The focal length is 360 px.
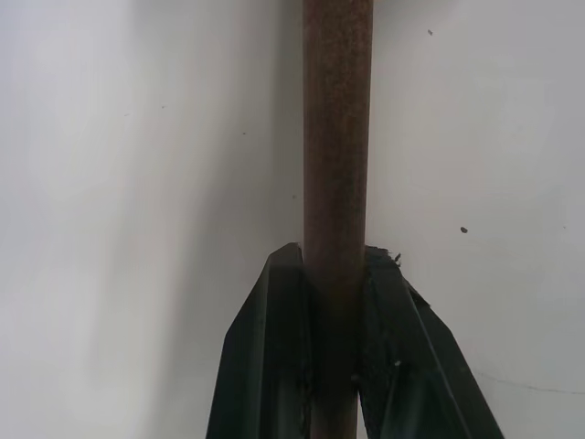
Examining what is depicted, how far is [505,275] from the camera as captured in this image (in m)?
0.100

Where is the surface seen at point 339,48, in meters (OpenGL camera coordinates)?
(0.008, 0.031, -0.064)

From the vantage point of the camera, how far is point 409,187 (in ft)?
0.328

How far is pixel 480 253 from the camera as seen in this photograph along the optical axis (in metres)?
0.100

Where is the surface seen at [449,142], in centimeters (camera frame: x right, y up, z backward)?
(4.3, 2.1, -9.8)

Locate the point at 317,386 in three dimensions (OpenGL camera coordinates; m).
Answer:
(0.005, -0.035, -0.076)

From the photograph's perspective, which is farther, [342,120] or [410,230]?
[410,230]

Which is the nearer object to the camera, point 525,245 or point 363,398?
point 363,398

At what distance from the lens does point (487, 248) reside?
10.0 centimetres

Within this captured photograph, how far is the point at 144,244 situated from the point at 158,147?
31mm

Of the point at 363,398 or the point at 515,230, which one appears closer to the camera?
the point at 363,398

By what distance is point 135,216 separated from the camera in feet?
0.369

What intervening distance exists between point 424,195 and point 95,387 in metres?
0.124

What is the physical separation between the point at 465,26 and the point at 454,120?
0.95 inches

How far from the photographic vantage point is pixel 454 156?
98mm

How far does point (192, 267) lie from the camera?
11.2 cm

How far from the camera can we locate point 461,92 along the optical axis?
96 millimetres

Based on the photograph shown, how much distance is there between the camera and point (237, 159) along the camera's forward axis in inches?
4.17

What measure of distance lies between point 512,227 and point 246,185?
2.98 inches
